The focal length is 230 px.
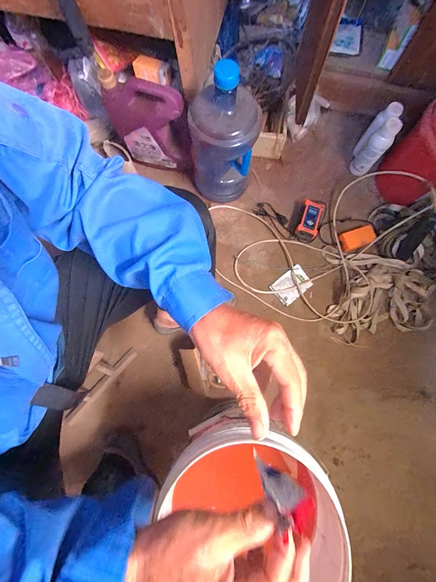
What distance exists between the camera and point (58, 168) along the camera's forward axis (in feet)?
0.781

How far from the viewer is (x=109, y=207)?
0.899 ft

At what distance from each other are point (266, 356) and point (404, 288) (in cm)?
76.0

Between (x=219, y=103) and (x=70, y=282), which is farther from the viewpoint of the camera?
(x=219, y=103)

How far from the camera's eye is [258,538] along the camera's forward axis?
0.204 meters

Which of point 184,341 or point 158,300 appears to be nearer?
point 158,300

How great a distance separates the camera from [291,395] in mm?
214

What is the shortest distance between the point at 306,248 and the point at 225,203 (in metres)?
0.330

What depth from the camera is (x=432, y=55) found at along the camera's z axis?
0.686 metres

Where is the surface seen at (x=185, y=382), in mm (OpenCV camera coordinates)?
(-104, 289, 736)

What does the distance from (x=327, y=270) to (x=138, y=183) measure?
68.7cm

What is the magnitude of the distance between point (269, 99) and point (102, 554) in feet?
3.967

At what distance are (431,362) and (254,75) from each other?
1.165 meters

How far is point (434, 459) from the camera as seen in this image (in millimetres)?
623

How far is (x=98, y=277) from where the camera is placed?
0.398 meters

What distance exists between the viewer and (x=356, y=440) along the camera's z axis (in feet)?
2.219

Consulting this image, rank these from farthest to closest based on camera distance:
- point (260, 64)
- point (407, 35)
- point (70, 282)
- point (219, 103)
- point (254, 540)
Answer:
point (260, 64) > point (407, 35) > point (219, 103) > point (70, 282) > point (254, 540)

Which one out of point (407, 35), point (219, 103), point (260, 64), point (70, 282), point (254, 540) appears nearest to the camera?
point (254, 540)

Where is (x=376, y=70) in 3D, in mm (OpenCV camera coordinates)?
(513, -714, 754)

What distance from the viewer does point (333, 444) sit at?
0.691 metres

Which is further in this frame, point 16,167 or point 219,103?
point 219,103

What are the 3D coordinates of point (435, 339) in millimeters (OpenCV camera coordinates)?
(664, 147, 710)

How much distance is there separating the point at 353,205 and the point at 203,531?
1.053 metres
